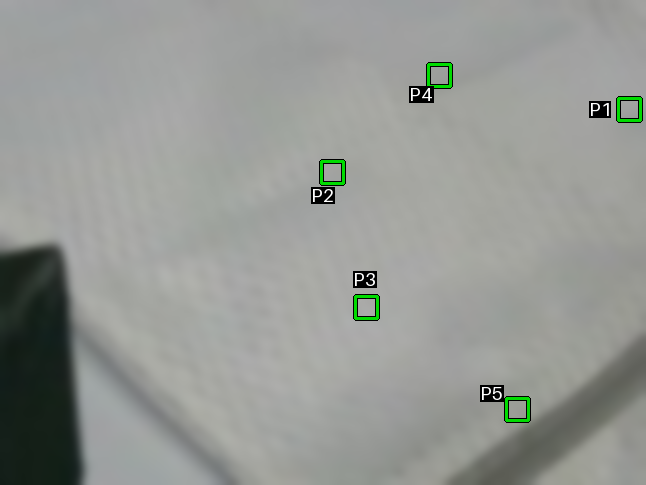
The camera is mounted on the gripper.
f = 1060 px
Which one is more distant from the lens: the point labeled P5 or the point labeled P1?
point labeled P1

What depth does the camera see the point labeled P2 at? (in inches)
12.6

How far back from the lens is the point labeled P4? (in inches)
14.8

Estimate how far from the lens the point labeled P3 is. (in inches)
10.8

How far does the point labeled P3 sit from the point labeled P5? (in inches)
1.9

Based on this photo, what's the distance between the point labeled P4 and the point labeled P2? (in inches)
3.0

